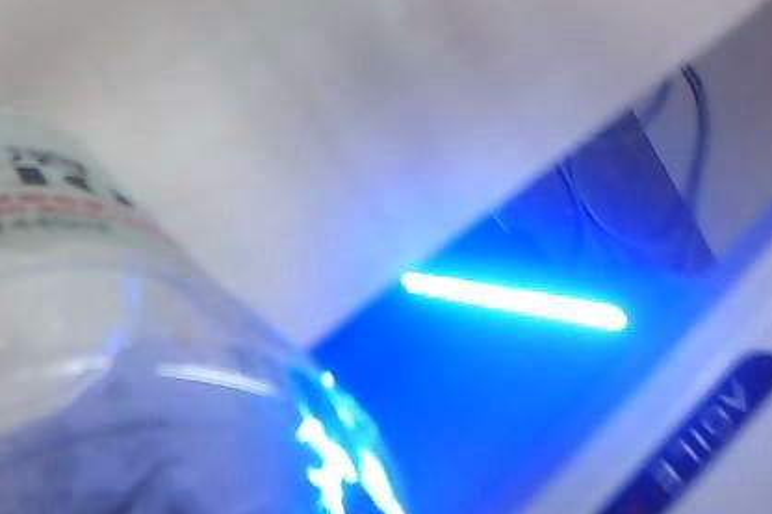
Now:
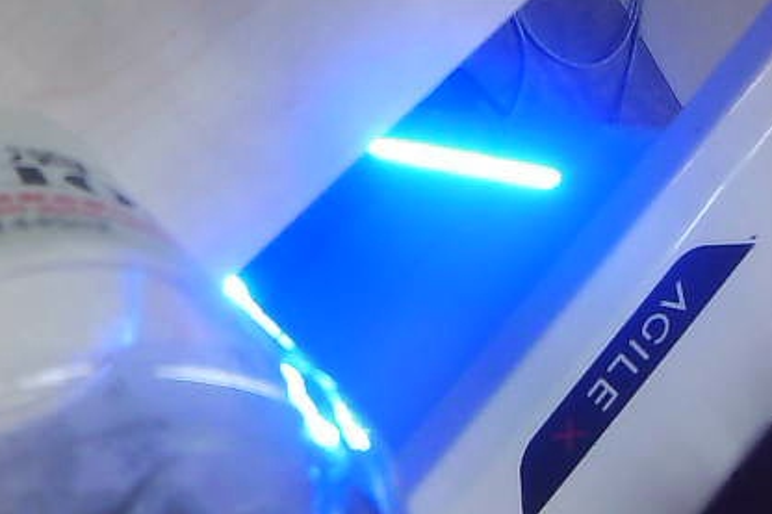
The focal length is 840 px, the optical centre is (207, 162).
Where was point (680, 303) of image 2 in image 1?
[738, 402]
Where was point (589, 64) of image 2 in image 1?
[645, 242]
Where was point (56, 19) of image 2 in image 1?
[243, 85]
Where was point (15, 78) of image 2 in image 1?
[207, 126]
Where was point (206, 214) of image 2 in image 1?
[338, 257]
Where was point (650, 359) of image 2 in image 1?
[711, 450]
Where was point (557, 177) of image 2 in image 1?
[621, 314]
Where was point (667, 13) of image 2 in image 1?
[721, 204]
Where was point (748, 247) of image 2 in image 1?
out of view
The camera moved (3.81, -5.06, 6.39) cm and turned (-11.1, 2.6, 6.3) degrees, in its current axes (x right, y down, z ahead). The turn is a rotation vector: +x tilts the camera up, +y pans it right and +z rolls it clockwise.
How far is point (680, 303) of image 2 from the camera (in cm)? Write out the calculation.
In image 1: (738, 402)
Lens distortion: small
Corrected for the turn = (738, 402) rotated by (11.1, -2.6, -6.3) degrees = (685, 176)
Parallax in y = 176 - 303 = -127 px
Pixels from centre = 176 - 162 = 14 px
Depth = (focal length · move down - pixels from centre · move ahead) / parallax = (840 · (-5.06) - 14 · 6.39) / (-127) = (-4250.4 - 89.46) / (-127) = -4339.86 / (-127) = 34.2 cm
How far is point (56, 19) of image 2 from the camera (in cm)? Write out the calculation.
In image 1: (243, 85)
Lens distortion: small
Corrected for the turn = (243, 85) rotated by (11.1, -2.6, -6.3) degrees = (187, -85)
Parallax in x = 187 - 56 = 131 px
Pixels from centre = 187 - 207 = -20 px
Depth = (focal length · move right - pixels from centre · move ahead) / parallax = (840 · 3.81 - (-20) · 6.39) / 131 = (3200.4 - (-127.8)) / 131 = 3328.2 / 131 = 25.4 cm
